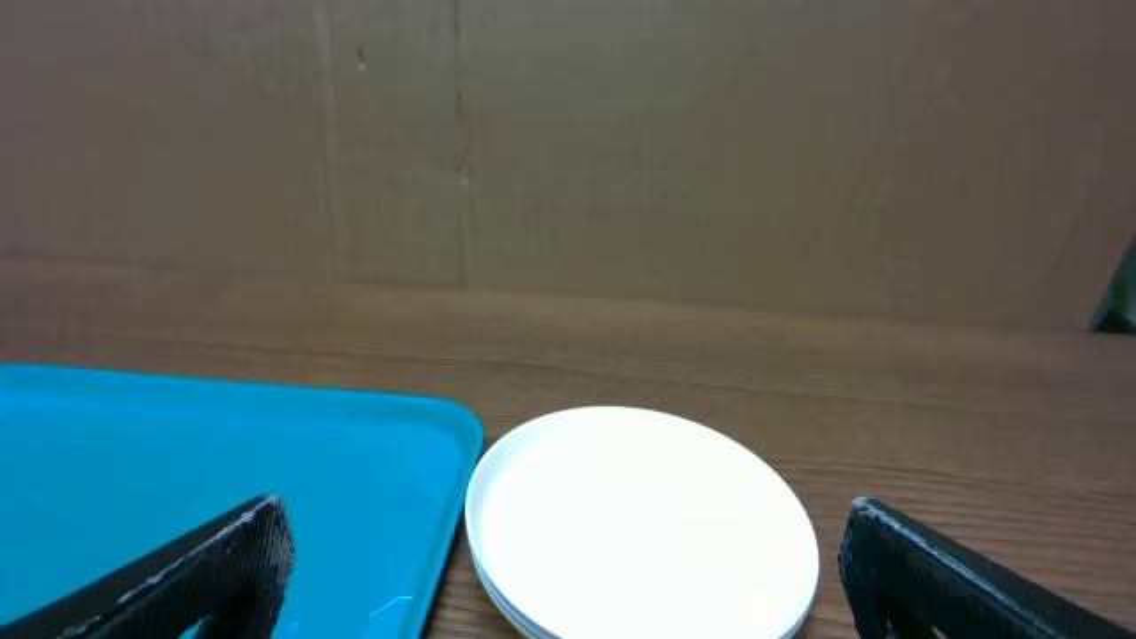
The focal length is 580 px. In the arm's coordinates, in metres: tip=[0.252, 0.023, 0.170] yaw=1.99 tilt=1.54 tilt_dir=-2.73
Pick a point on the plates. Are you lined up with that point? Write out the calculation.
Plates: at (641, 513)
Where the gripper would land if lowered straight down: below the image
Gap right in the image ≈ 0.052 m
Gap up in the image ≈ 0.185 m
Image right, in the arm's axes = (cos(yaw), sin(yaw)) = (cos(1.99), sin(1.99)) = (-0.407, 0.913)
Image up, in the arm's axes = (-sin(yaw), cos(yaw)) = (-0.913, -0.407)
Move = gap right × image right + gap up × image up = 0.052 × (-0.407, 0.913) + 0.185 × (-0.913, -0.407) = (-0.190, -0.028) m
Target = tip + move = (0.252, 0.023) + (-0.190, -0.028) = (0.062, -0.005) m
Length of the move = √((-0.190)² + (-0.028)²) = 0.192 m
Lined up (within 0.02 m)? 0.192 ≥ 0.02, so no
